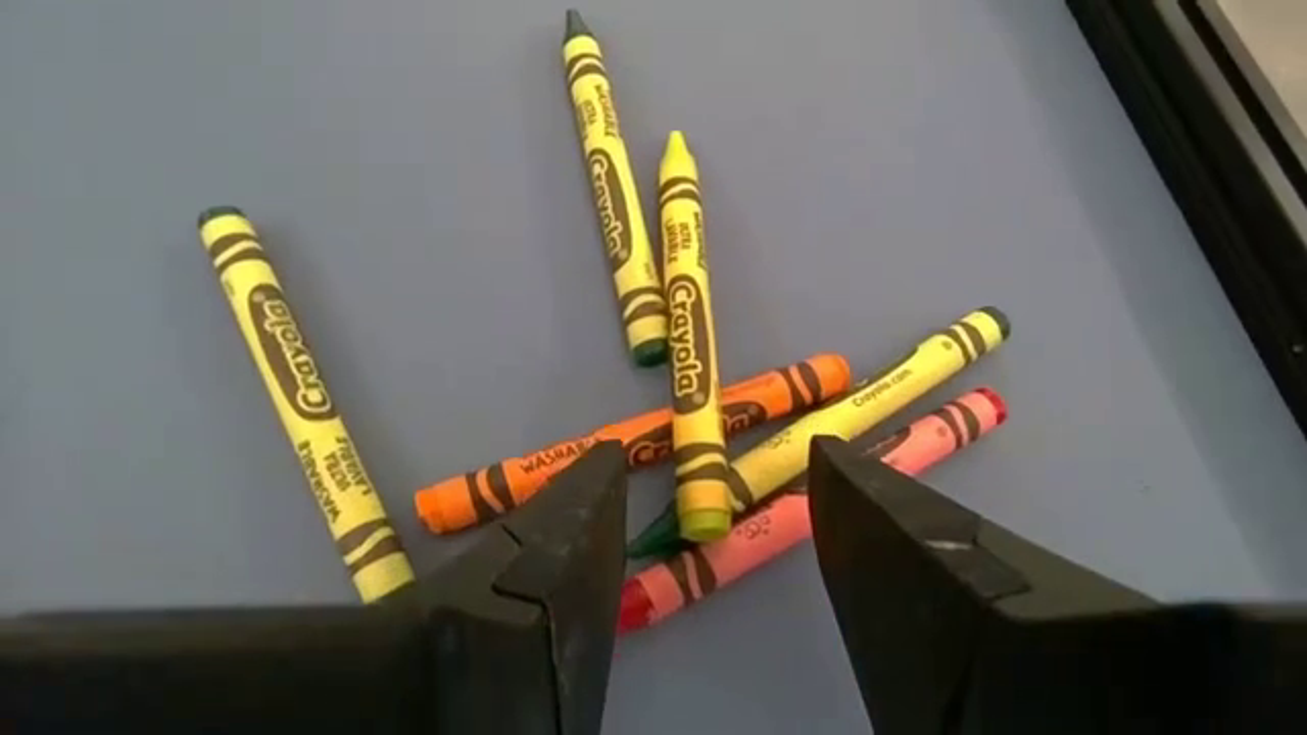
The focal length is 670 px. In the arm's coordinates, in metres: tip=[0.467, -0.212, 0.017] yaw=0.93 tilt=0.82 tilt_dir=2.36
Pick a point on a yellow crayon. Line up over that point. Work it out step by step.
Yellow crayon: at (687, 335)
Spot straight below the gripper: (713, 484)
Error right in the picture ≈ -0.004 m
Error up in the picture ≈ 0.027 m
Picture right, in the arm's axes = (cos(yaw), sin(yaw)) = (cos(0.93), sin(0.93)) = (0.598, 0.802)
Picture up, in the arm's axes = (-sin(yaw), cos(yaw)) = (-0.802, 0.598)
Move = error right * picture right + error up * picture up = -0.004 * (0.598, 0.802) + 0.027 * (-0.802, 0.598) = (-0.024, 0.013) m
Goal = tip + move = (0.467, -0.212) + (-0.024, 0.013) = (0.443, -0.199) m
Distance to move = sqrt((-0.024)^2 + 0.013^2) = 0.027 m
Lined up already (within 0.02 m)? 0.027 >= 0.02, so no
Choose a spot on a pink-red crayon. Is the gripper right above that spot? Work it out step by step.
Pink-red crayon: at (768, 535)
Spot straight below the gripper: (713, 484)
Error right in the picture ≈ 0.011 m
Error up in the picture ≈ -0.007 m
Picture right, in the arm's axes = (cos(yaw), sin(yaw)) = (cos(0.93), sin(0.93)) = (0.598, 0.802)
Picture up, in the arm's axes = (-sin(yaw), cos(yaw)) = (-0.802, 0.598)
Move = error right * picture right + error up * picture up = 0.011 * (0.598, 0.802) + (-0.007) * (-0.802, 0.598) = (0.012, 0.005) m
Goal = tip + move = (0.467, -0.212) + (0.012, 0.005) = (0.479, -0.207) m
Distance to move = sqrt(0.012^2 + 0.005^2) = 0.013 m
Lined up (within 0.02 m)? 0.013 < 0.02, so yes
